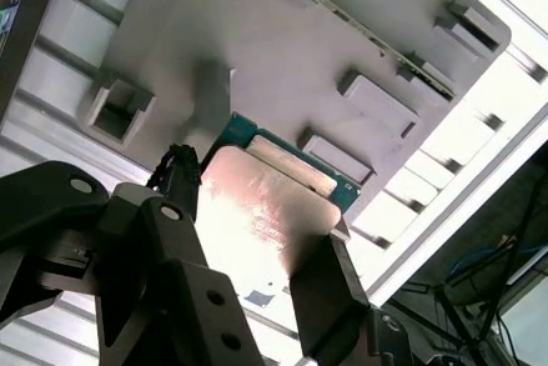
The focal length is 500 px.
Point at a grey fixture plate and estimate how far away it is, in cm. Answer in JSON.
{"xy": [202, 10], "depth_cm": 30.7}
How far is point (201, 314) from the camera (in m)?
0.083
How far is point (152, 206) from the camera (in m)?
0.113
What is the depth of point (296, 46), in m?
0.318
